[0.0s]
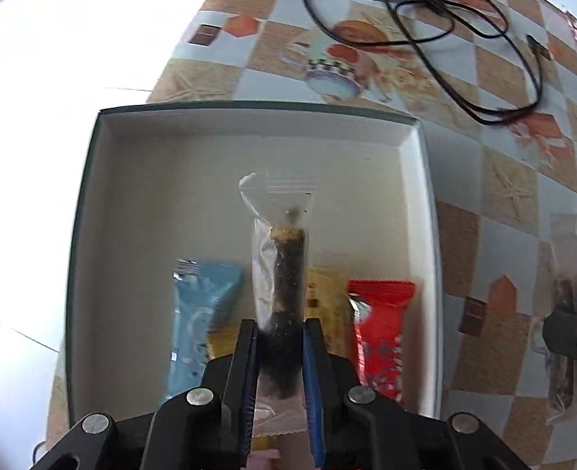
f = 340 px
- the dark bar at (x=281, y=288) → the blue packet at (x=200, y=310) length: 76 mm
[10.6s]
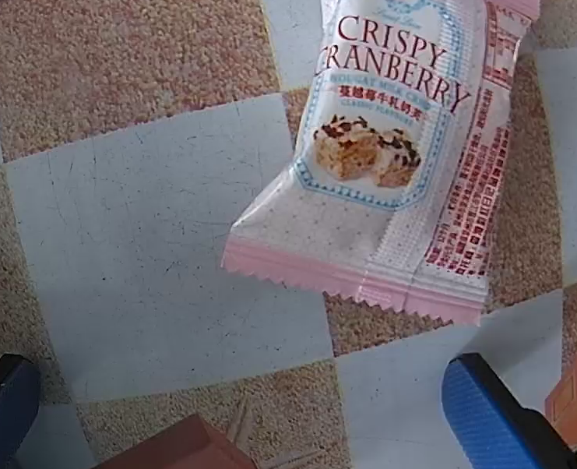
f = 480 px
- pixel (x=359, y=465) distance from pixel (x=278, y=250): 103 mm
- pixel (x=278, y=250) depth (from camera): 143 mm
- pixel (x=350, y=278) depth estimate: 149 mm
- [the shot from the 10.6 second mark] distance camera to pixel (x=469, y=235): 147 mm
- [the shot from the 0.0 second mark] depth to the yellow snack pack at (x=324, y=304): 181 mm
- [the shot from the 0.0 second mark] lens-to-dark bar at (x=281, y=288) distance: 115 mm
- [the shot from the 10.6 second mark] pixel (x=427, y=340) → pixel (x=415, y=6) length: 118 mm
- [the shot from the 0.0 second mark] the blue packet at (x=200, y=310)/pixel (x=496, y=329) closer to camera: The blue packet at (x=200, y=310)
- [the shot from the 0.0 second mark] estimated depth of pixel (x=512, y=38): 275 mm
